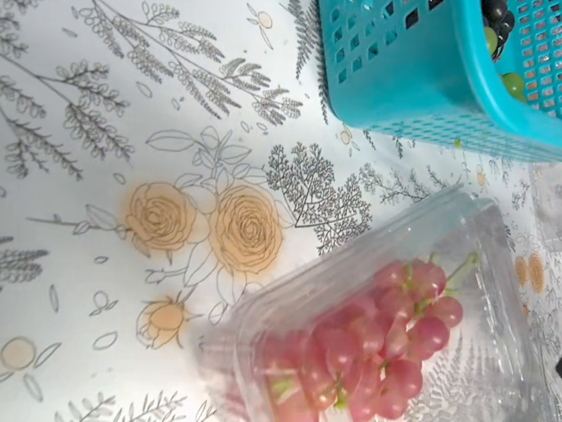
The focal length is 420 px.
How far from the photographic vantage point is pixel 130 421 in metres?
0.155

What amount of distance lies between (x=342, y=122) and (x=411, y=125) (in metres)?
0.043

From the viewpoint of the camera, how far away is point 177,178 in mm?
184

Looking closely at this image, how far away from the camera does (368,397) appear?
192mm

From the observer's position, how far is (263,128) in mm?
218

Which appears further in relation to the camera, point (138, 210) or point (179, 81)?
point (179, 81)

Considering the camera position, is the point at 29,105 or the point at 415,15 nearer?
the point at 29,105

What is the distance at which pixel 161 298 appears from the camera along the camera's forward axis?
0.559 ft

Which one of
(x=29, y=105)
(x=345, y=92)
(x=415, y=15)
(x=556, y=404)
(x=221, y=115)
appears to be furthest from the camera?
(x=556, y=404)

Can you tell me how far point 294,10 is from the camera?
246 mm

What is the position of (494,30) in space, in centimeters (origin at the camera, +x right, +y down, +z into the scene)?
(16.6, -12.9, 32.5)

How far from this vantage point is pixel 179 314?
6.84 inches

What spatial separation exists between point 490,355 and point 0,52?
361 mm

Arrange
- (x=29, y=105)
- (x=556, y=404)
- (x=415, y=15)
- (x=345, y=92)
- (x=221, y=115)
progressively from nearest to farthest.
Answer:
(x=29, y=105)
(x=415, y=15)
(x=221, y=115)
(x=345, y=92)
(x=556, y=404)

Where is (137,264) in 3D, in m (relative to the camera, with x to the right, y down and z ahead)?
(-0.054, 0.020, 0.167)

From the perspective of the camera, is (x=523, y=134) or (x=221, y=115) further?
(x=221, y=115)

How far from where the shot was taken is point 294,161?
0.227 metres

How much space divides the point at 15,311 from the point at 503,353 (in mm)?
359

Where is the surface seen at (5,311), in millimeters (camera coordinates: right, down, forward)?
(-86, 30, 140)

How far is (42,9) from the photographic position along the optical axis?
164 millimetres

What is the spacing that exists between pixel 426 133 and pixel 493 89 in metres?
0.108

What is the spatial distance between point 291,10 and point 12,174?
16.3cm

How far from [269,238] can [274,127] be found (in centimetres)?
5.4
